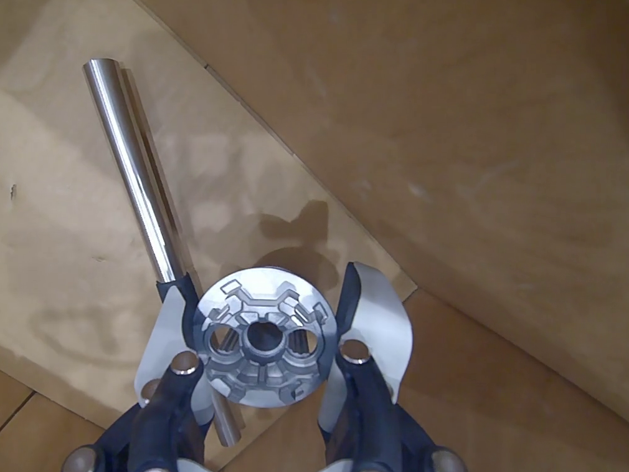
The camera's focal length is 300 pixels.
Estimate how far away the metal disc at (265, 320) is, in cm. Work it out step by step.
Actual span ≈ 5.1 cm
Edges: (265, 267), (265, 407)
Span in the image = 407 - 267 = 140 px
Depth = focal length * actual span / span in the image = 300 * 5.1 / 140 = 10.9 cm
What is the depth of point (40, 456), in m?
0.163
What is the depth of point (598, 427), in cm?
9.0
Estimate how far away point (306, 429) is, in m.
0.188
